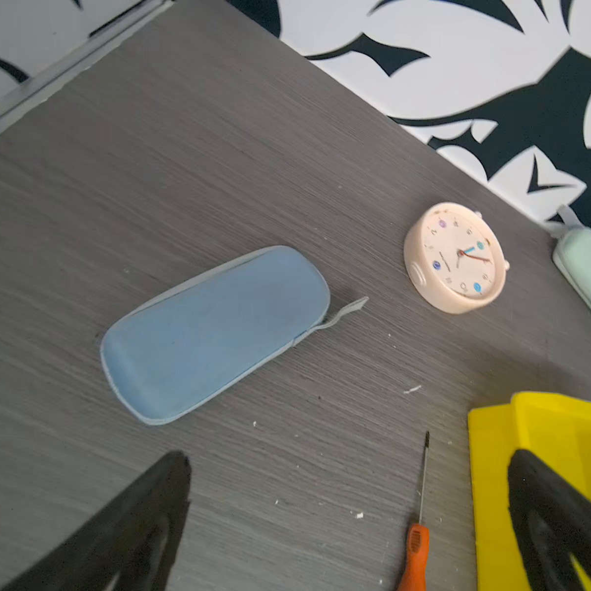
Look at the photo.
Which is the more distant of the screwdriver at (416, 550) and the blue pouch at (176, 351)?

screwdriver

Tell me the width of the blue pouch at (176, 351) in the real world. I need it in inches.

3.4

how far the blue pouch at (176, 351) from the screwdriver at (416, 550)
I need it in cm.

24.9

